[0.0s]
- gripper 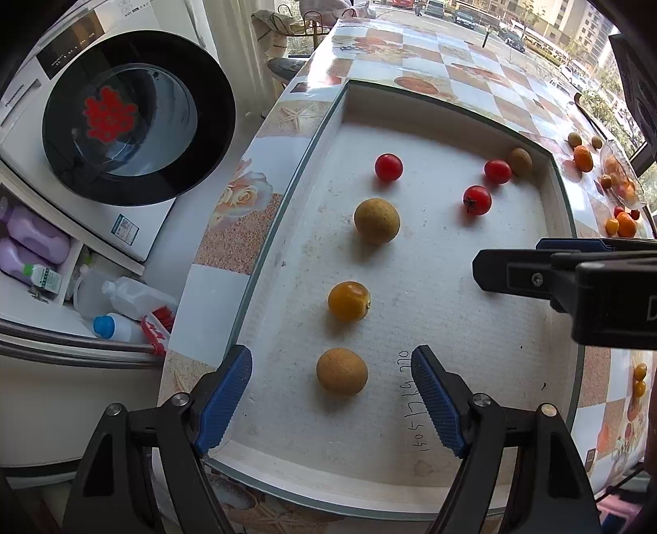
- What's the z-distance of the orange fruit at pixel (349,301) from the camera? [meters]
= 0.125
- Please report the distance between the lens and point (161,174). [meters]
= 0.507
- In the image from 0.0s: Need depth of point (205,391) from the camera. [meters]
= 0.075
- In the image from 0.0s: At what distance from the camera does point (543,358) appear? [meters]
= 0.128
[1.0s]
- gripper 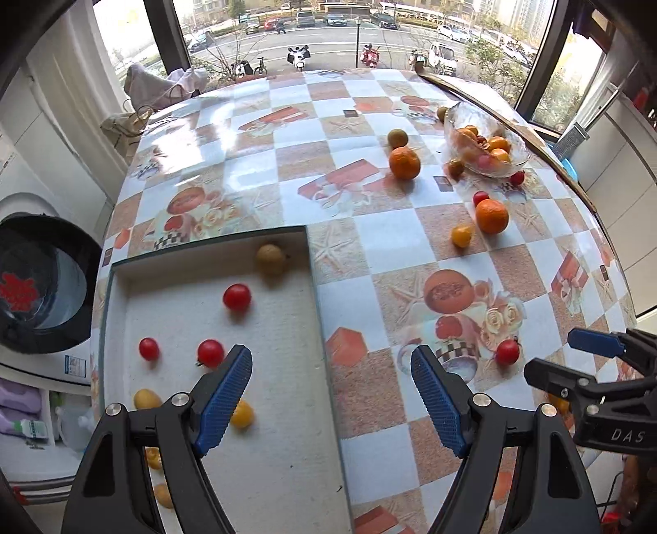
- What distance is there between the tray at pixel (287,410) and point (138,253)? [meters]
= 0.237
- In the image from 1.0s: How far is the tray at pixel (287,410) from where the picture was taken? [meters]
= 0.170
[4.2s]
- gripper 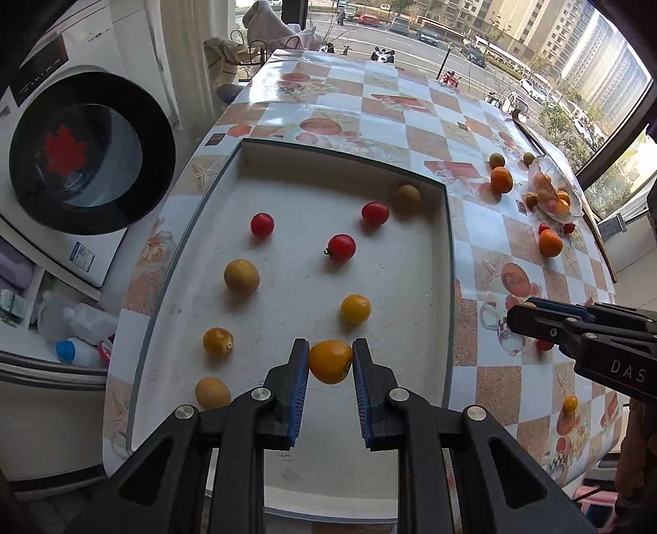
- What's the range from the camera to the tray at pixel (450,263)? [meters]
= 0.189
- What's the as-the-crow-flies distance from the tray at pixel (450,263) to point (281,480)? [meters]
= 0.212
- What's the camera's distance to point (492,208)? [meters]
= 0.269
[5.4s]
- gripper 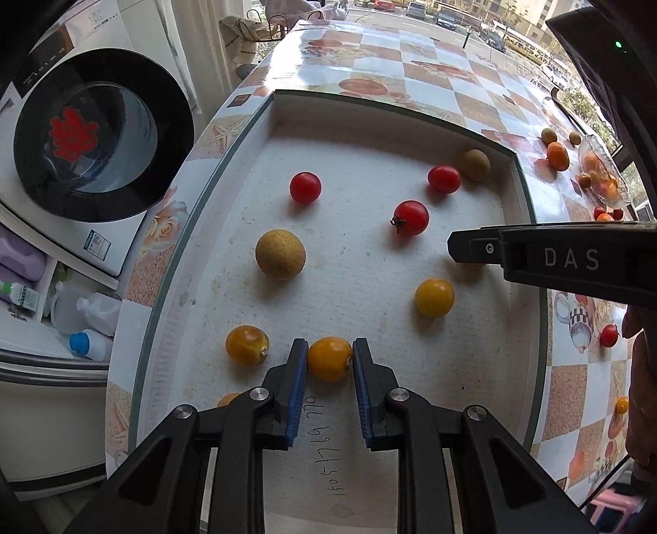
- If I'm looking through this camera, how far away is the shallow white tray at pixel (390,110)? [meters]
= 0.160
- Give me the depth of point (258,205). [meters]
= 0.159
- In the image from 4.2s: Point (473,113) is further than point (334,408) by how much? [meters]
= 0.207
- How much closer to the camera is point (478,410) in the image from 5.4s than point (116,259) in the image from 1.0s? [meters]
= 0.165
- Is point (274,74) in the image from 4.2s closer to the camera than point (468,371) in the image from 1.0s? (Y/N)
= N
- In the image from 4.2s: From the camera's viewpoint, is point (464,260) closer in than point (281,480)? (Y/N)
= N
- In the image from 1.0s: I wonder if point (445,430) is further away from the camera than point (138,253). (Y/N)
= N
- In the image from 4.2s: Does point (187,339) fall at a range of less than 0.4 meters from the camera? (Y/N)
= Y
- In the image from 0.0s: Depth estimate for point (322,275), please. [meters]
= 0.150
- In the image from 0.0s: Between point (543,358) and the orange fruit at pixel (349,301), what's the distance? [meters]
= 0.151
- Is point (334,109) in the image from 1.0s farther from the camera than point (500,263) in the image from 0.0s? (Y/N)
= Y
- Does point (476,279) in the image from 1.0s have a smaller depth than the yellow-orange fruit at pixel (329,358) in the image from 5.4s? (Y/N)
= N
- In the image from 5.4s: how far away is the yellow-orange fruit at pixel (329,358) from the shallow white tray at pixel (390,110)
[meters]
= 0.180
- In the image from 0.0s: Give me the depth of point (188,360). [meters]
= 0.140
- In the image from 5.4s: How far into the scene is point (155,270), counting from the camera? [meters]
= 0.146
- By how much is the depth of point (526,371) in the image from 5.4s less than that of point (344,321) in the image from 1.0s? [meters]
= 0.091
